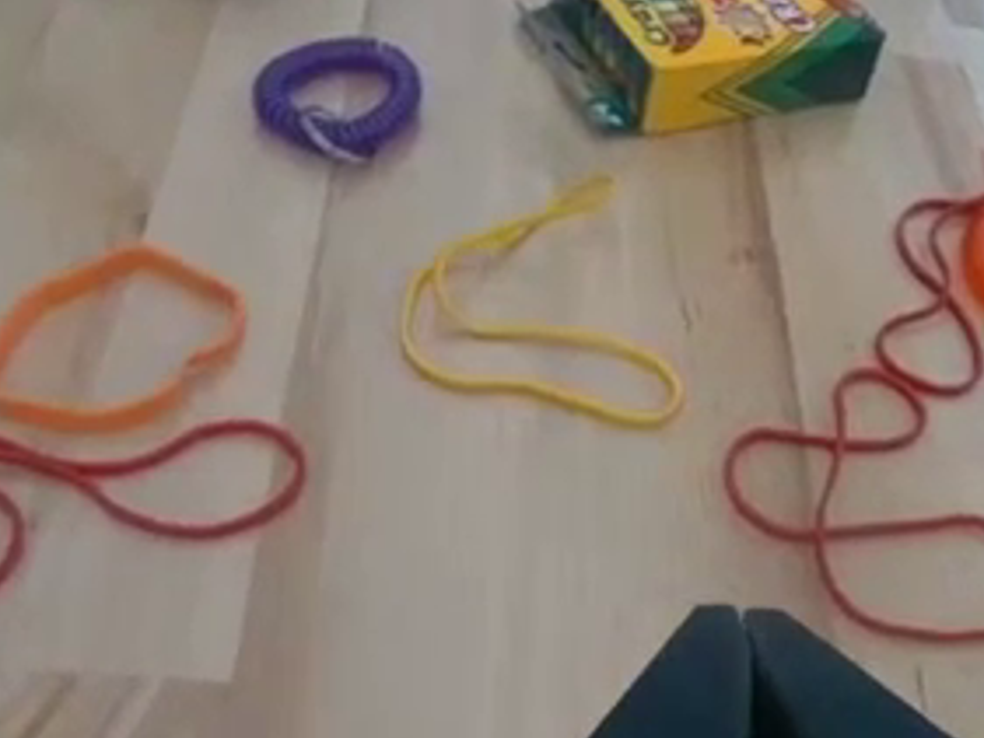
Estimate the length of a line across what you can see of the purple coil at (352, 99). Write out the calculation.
Real size ≈ 5.0 cm
Edge pixels: (253, 99), (418, 99)
Size in the image = 418 − 253 = 165 px
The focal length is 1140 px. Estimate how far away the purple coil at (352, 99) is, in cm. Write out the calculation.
Distance = focal length × real size / size in the image = 1140 × 5.0 / 165 = 34.5 cm
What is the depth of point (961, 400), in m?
0.34
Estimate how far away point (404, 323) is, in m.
0.31
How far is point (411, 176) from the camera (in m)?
0.35
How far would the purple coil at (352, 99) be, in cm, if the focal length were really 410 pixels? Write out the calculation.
Distance = focal length × real size / size in the image = 410 × 5.0 / 165 = 12.4 cm
